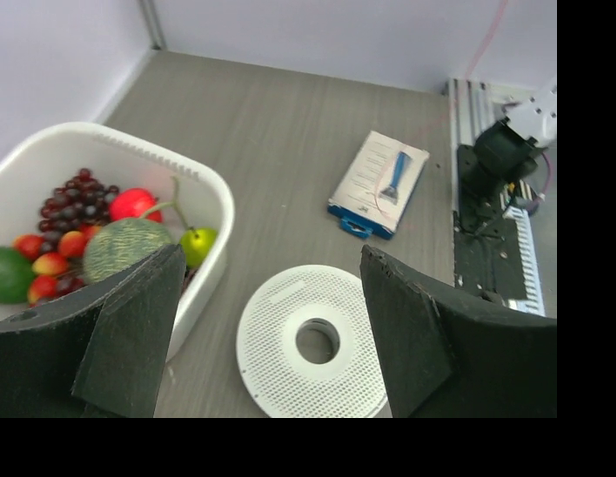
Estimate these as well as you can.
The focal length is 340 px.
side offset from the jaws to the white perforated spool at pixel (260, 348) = 1.9 centimeters left
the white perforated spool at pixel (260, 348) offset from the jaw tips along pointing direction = 5.4 centimeters
